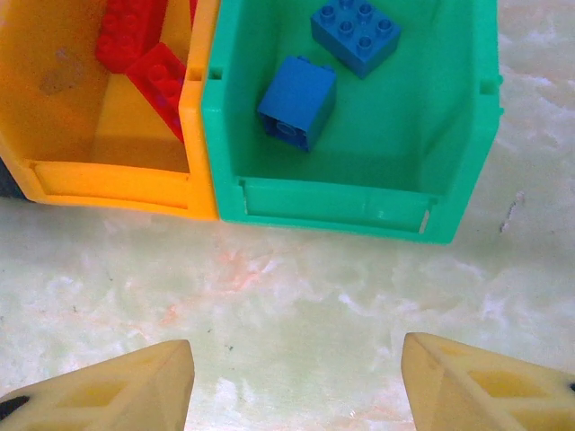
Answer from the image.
Q: what correction lines the end effector up with the orange bin at [107, 184]? horizontal and vertical
(Unit: inches)
A: Left 4 inches, up 0 inches
Q: how much the gripper must go left-right, up-down and front-back for touching the green bin at [342, 202] in inches?
A: Right 1 inch, up 0 inches, forward 4 inches
Q: How far does the hand have to reach forward to get level with the orange bin at [107, 184] in inches?
A: About 4 inches
